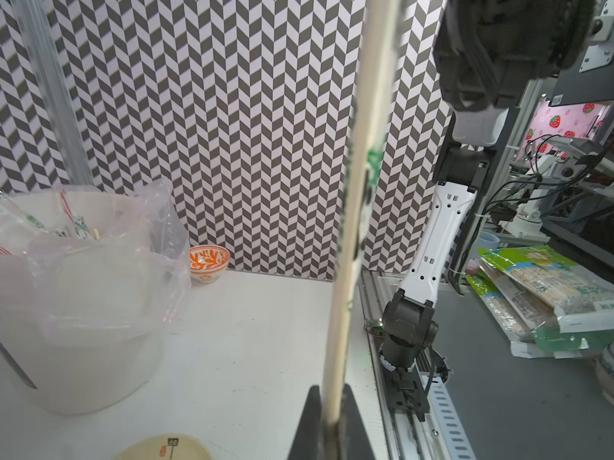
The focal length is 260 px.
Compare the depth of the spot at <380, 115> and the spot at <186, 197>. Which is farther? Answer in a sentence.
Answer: That would be the spot at <186, 197>.
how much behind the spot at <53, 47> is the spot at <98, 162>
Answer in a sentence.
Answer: I'd say 98 millimetres.
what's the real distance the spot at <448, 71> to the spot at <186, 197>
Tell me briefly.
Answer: 620 millimetres
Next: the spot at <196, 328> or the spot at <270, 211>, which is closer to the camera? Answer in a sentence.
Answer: It looks like the spot at <196, 328> is nearer.
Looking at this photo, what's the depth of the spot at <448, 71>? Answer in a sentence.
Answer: The depth is 220 millimetres.
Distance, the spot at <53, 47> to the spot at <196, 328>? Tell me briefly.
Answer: About 587 millimetres apart.
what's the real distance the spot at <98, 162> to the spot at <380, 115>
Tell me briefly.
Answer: Looks like 796 millimetres.
